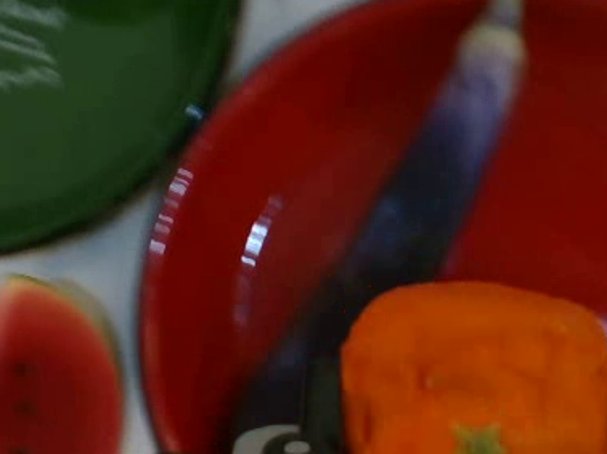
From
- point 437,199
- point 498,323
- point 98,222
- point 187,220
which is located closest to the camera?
point 498,323

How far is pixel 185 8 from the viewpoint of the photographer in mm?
402

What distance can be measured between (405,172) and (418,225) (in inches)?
0.77

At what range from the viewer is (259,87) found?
14.31 inches

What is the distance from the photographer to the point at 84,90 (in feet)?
1.34

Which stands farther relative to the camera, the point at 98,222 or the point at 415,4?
the point at 98,222

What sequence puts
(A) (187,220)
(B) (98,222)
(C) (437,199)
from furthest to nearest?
(B) (98,222) → (A) (187,220) → (C) (437,199)

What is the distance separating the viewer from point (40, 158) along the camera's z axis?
1.343ft

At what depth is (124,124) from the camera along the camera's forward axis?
0.40 m

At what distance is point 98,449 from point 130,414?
20mm

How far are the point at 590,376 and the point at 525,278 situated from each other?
21.0 cm

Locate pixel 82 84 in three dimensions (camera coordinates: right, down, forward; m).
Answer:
(-0.093, -0.060, 0.410)

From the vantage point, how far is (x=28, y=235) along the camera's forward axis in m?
0.38

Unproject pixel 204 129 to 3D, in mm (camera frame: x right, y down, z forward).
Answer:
(-37, -37, 365)

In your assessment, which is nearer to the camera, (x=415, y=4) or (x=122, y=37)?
(x=415, y=4)

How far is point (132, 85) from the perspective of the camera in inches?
15.94

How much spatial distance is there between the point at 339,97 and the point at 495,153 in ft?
0.21

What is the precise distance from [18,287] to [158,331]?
0.06 m

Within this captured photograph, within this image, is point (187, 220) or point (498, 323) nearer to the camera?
point (498, 323)

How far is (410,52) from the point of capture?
374mm

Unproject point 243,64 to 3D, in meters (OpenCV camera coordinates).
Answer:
(-0.025, -0.067, 0.403)

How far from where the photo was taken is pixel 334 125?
15.22 inches

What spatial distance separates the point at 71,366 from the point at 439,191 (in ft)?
0.48
